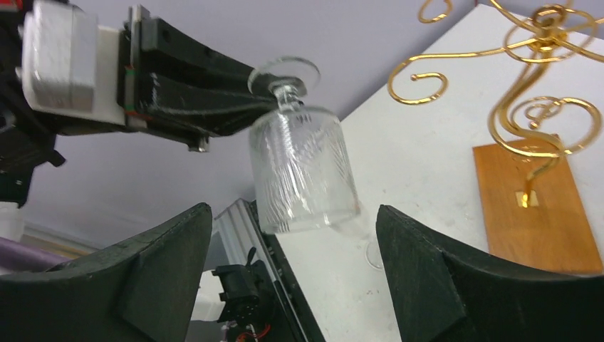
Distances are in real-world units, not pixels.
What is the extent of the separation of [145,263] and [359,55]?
69.2cm

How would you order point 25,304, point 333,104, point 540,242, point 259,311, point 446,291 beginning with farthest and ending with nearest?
point 333,104
point 259,311
point 540,242
point 446,291
point 25,304

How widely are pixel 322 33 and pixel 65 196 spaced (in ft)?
2.006

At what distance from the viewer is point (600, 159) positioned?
17.71 inches

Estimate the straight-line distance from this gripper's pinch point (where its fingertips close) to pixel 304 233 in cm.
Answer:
51.8

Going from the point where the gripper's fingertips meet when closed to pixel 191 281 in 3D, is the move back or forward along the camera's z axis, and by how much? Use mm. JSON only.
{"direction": "back", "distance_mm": 29}

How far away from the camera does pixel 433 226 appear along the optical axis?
1.724 ft

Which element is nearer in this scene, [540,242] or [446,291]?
[446,291]

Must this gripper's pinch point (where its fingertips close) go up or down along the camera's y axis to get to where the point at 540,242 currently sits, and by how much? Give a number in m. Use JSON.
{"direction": "down", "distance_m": 0.081}

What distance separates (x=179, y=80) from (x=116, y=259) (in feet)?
0.541

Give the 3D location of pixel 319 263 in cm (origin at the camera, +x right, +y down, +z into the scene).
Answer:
(3.8, 18.1, 60.3)

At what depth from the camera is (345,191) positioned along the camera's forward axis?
0.612 feet

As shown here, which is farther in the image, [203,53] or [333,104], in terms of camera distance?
[333,104]

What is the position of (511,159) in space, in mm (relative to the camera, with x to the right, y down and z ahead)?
(341, -18, 495)

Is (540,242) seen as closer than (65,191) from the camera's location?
Yes

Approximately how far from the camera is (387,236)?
130 mm

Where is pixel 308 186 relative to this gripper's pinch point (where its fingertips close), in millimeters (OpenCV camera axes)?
(8, -9, 29)

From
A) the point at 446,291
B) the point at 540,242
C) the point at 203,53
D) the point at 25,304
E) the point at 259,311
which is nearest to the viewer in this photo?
the point at 25,304

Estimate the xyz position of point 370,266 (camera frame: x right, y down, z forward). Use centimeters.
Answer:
(12.5, 17.1, 54.8)

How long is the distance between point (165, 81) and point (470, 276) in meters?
0.193

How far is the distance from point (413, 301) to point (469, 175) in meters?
0.507

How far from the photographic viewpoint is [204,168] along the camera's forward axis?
2.326ft

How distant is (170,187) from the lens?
0.703 m

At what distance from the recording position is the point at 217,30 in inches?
21.45

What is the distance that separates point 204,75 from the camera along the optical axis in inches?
8.63

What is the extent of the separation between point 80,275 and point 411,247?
3.64 inches

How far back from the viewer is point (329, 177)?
183mm
